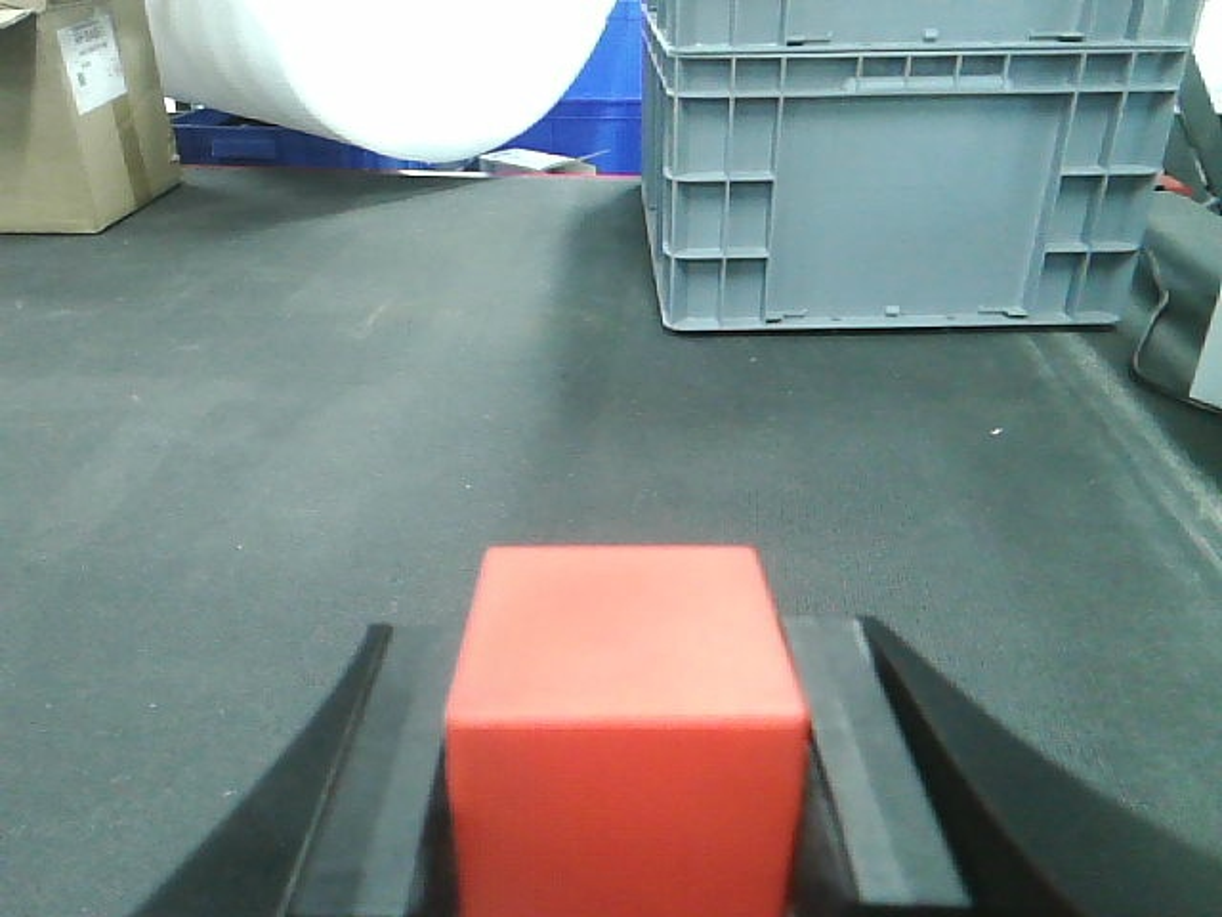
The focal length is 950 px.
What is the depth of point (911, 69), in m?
0.751
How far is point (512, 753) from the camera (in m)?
0.088
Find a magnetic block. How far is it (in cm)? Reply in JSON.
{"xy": [625, 726], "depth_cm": 8.6}
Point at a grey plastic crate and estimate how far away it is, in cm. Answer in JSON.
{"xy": [898, 161], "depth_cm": 78.9}
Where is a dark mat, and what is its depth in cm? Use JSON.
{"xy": [384, 423], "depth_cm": 70.6}
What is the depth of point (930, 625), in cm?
50.1
